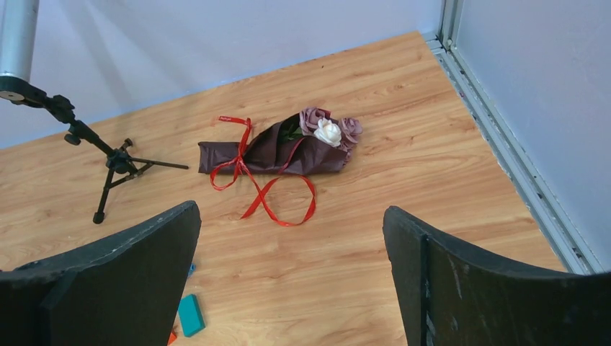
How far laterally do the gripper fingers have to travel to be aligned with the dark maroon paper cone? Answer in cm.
right: 2.8cm
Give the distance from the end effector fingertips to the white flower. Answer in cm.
32.5cm
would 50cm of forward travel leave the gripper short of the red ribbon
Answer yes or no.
no
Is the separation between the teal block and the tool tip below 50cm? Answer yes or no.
yes
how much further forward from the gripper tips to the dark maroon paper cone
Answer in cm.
23.5cm
